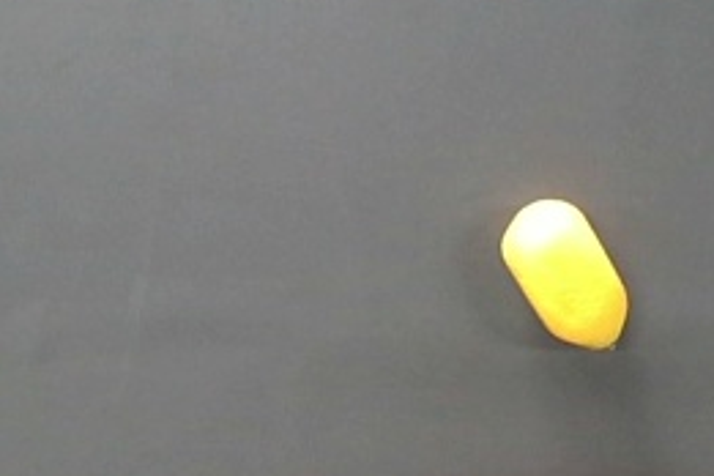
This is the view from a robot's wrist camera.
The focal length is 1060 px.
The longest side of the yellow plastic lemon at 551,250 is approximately 86 millimeters.
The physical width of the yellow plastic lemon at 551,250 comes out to 45 millimeters.
